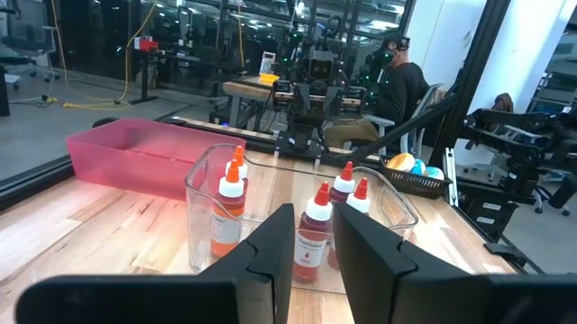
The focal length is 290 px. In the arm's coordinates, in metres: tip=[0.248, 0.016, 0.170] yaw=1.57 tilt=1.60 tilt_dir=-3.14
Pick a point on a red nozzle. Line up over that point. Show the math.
Red nozzle: at (321, 199)
Going straight down, the gripper lands: below the picture
Error right in the picture ≈ 0.037 m
Error up in the picture ≈ 0.186 m
Picture right, in the arm's axes = (cos(yaw), sin(yaw)) = (cos(1.57), sin(1.57)) = (0.001, 1.000)
Picture up, in the arm's axes = (-sin(yaw), cos(yaw)) = (-1.000, 0.001)
Move = error right × picture right + error up × picture up = 0.037 × (0.001, 1.000) + 0.186 × (-1.000, 0.001) = (-0.186, 0.037) m
Target = tip + move = (0.248, 0.016) + (-0.186, 0.037) = (0.062, 0.053) m
Length of the move = √((-0.186)² + 0.037²) = 0.190 m
Lined up before the move (within 0.02 m)? 0.190 ≥ 0.02, so no
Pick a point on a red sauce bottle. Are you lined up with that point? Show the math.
Red sauce bottle: at (313, 229)
Going straight down, the gripper lands: below the picture
Error right in the picture ≈ 0.035 m
Error up in the picture ≈ 0.180 m
Picture right, in the arm's axes = (cos(yaw), sin(yaw)) = (cos(1.57), sin(1.57)) = (0.001, 1.000)
Picture up, in the arm's axes = (-sin(yaw), cos(yaw)) = (-1.000, 0.001)
Move = error right × picture right + error up × picture up = 0.035 × (0.001, 1.000) + 0.180 × (-1.000, 0.001) = (-0.180, 0.035) m
Target = tip + move = (0.248, 0.016) + (-0.180, 0.035) = (0.068, 0.051) m
Length of the move = √((-0.180)² + 0.035²) = 0.183 m
Lined up (within 0.02 m)? 0.183 ≥ 0.02, so no
